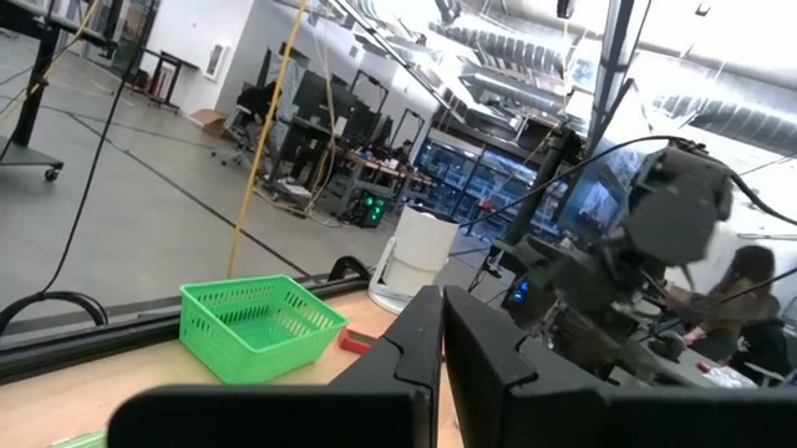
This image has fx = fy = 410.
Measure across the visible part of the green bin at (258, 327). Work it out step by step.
Actual size ≈ 17.0 cm
Edge pixels: (179, 336), (347, 322)
Apparent size = √((347 − 179)² + (336 − 322)²) = 169 px
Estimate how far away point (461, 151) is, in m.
4.605
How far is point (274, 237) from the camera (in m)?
3.183
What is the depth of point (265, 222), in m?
3.424
